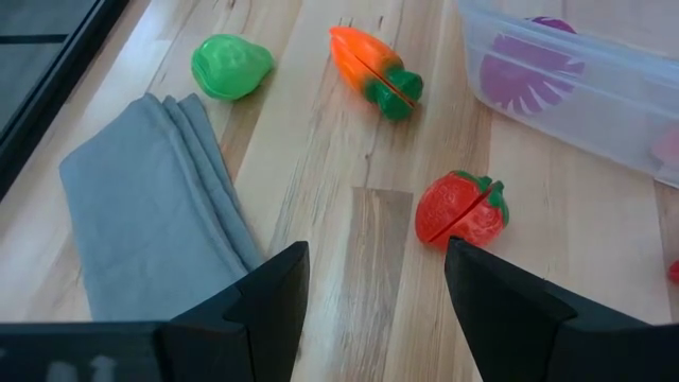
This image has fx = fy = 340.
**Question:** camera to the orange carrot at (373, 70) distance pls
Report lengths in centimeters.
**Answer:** ~22.9 centimeters

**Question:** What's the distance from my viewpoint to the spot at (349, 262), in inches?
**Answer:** ~8.4 inches

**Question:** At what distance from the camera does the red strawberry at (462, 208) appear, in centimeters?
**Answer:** ~17.1 centimeters

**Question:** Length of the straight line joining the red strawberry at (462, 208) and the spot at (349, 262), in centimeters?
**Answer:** ~7.7 centimeters

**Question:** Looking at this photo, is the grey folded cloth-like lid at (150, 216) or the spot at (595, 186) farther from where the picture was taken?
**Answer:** the grey folded cloth-like lid at (150, 216)

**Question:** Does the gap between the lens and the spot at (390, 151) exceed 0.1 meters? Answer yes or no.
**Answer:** yes

